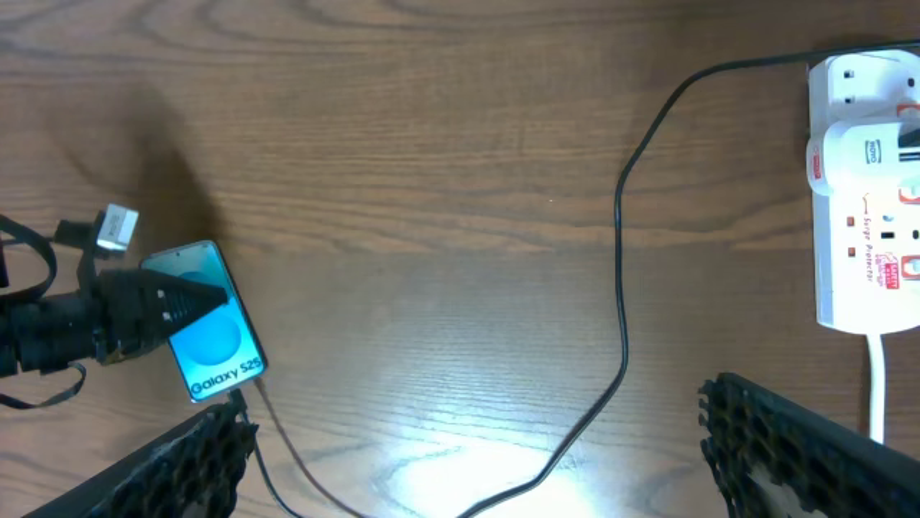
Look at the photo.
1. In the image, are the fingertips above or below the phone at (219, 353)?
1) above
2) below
2)
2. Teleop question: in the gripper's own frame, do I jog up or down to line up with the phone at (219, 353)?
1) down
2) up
1)
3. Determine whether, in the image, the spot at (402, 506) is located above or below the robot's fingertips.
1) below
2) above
1)
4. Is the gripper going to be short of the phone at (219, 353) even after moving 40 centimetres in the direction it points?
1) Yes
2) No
2)
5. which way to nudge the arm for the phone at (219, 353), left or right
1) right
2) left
2)
